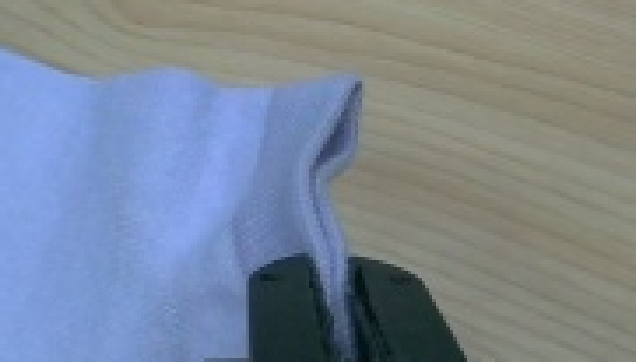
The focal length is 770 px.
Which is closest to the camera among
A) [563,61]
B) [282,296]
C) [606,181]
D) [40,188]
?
[282,296]

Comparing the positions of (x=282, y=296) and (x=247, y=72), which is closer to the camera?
(x=282, y=296)

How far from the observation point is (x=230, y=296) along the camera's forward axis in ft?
0.393

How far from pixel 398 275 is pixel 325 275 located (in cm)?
1.1

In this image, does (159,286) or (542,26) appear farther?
(542,26)

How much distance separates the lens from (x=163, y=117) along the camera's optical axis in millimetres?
146

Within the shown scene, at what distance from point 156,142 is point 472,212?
8.1 centimetres

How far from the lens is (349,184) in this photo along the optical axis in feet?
0.632

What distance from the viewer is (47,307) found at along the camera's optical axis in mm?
134

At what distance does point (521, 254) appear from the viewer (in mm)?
179

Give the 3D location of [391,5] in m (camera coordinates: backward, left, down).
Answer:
(-0.227, -0.020, -0.049)

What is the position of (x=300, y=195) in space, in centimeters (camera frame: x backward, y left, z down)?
(-11.7, 0.3, 0.2)

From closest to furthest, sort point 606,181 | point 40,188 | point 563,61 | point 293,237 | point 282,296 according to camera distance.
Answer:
1. point 282,296
2. point 293,237
3. point 40,188
4. point 606,181
5. point 563,61

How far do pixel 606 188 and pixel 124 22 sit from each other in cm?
14.1

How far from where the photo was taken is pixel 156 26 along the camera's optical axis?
228mm

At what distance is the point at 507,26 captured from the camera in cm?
21.9

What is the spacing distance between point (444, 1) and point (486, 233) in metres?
0.076

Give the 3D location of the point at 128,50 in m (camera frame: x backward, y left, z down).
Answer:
(-0.223, 0.055, -0.037)

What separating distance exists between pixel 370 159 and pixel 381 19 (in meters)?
0.048

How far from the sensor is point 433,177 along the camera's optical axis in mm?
192

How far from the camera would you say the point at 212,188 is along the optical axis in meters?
0.133

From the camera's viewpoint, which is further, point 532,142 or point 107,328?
point 532,142

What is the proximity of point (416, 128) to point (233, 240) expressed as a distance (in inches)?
3.52
